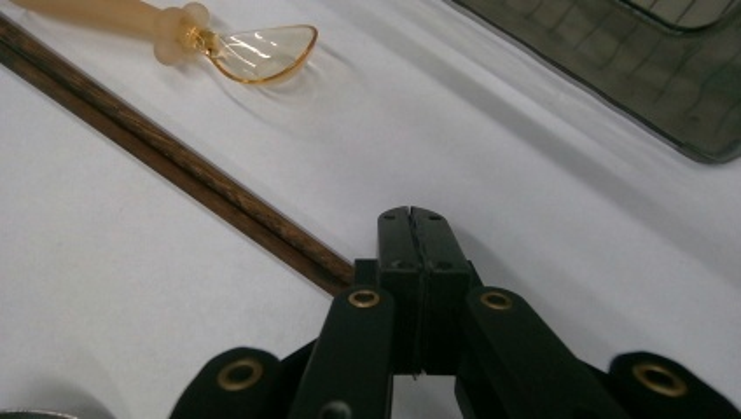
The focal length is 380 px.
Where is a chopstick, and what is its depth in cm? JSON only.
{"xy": [34, 63], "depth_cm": 13.9}
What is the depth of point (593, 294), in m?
0.106
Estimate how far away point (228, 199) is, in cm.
11.9
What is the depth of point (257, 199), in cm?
11.9
